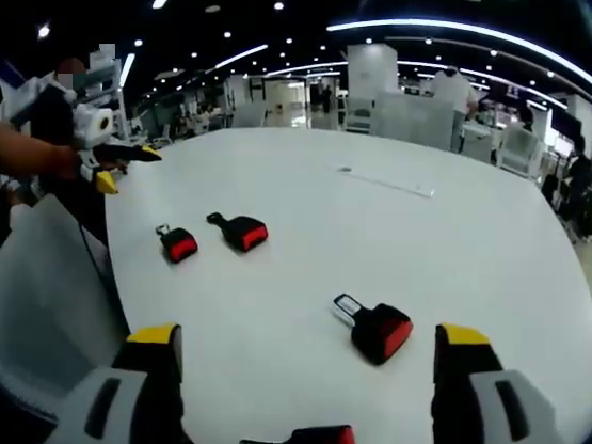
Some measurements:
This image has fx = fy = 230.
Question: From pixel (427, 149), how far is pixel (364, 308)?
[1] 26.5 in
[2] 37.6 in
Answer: 2

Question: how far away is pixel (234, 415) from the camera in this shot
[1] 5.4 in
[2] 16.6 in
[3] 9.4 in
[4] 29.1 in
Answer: 1

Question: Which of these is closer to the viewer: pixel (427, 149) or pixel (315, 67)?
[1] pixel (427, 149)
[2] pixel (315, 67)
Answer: 1

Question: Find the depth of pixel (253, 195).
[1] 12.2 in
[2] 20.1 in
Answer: 2

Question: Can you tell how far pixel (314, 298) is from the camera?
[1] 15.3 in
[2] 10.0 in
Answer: 2

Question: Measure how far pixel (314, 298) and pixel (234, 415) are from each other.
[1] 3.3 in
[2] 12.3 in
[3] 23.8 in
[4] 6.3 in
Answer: 4

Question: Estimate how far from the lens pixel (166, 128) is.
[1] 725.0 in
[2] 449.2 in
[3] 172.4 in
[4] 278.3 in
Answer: 3

